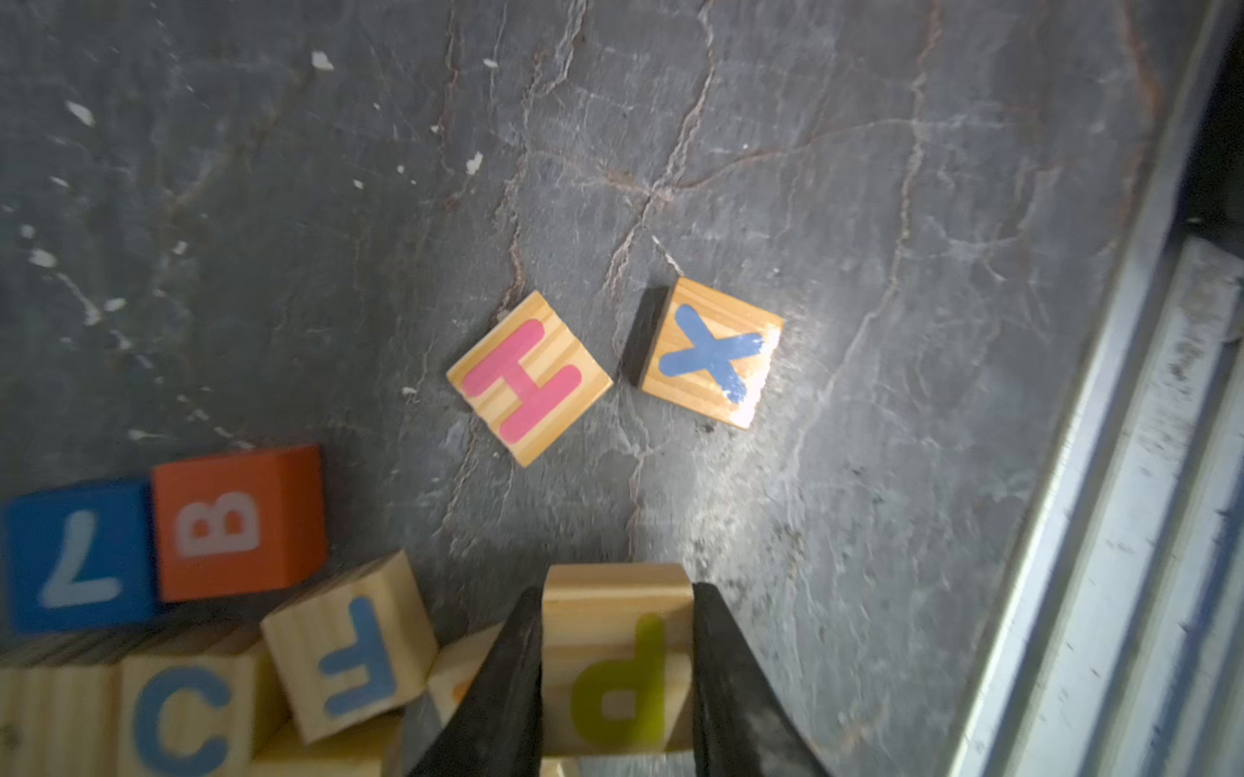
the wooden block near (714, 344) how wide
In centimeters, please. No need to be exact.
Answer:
3 centimeters.
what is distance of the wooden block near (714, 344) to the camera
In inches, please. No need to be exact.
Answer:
4 inches.
